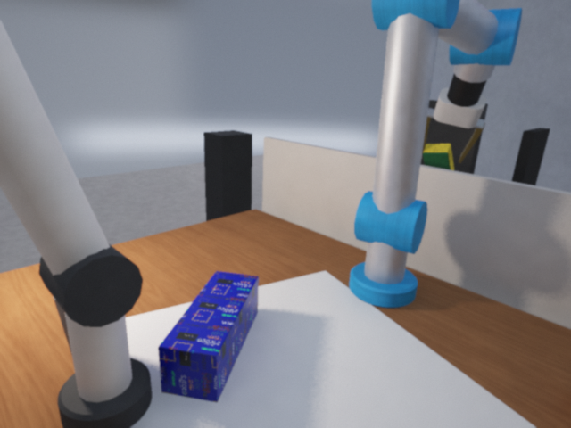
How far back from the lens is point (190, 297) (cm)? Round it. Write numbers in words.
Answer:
sixty-eight centimetres
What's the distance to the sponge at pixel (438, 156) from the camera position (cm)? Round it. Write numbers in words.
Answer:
ninety-four centimetres
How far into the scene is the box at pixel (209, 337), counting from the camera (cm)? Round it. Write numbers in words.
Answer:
forty-seven centimetres
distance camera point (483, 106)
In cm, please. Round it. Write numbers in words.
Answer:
eighty centimetres
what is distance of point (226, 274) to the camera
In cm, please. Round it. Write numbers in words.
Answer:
sixty-three centimetres
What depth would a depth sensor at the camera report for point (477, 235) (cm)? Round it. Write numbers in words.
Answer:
seventy-five centimetres
